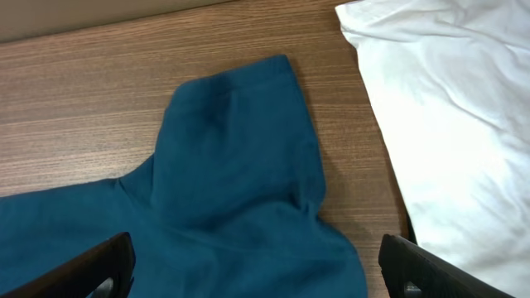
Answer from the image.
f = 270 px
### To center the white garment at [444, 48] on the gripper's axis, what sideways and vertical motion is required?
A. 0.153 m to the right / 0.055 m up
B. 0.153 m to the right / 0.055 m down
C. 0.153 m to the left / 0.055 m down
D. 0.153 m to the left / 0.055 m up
A. 0.153 m to the right / 0.055 m up

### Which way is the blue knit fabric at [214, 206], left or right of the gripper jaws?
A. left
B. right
A. left

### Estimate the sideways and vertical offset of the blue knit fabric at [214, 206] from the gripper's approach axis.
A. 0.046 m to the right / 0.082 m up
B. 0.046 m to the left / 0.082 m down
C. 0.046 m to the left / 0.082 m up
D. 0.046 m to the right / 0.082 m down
B. 0.046 m to the left / 0.082 m down

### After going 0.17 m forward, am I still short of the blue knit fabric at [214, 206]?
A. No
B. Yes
A. No

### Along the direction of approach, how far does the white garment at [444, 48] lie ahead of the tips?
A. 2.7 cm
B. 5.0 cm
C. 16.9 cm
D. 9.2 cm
C. 16.9 cm

